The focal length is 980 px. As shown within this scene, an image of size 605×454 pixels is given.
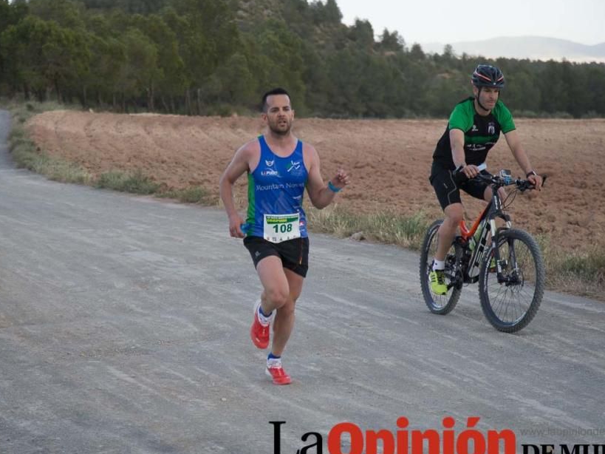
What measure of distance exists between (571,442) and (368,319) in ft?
11.2

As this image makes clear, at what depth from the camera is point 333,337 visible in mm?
7702

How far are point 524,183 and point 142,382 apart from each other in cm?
342

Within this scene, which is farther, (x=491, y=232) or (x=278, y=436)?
(x=491, y=232)

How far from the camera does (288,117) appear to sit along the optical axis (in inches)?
246

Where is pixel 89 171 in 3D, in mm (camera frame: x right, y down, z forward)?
(-6282, -1647, 28777)

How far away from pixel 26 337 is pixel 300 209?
269cm

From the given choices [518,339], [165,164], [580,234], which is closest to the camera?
[518,339]

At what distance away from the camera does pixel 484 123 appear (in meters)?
8.21

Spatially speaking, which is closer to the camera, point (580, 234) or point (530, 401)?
point (530, 401)

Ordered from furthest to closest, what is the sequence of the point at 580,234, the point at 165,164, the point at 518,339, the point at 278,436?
the point at 165,164, the point at 580,234, the point at 518,339, the point at 278,436

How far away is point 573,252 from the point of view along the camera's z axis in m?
11.6

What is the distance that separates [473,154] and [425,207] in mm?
10433

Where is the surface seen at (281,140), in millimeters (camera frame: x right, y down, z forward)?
(-139, -559, 6349)

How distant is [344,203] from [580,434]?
1444 cm

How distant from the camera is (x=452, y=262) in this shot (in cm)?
866

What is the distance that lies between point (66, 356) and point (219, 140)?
40.6 meters

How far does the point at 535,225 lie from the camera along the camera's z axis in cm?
1618

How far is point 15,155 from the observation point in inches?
1306

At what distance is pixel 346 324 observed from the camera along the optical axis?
820cm

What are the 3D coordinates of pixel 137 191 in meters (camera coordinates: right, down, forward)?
(-3.59, -0.78, 21.14)

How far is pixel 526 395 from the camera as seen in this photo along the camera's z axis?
237 inches

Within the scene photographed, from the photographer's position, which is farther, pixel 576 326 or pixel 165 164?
pixel 165 164
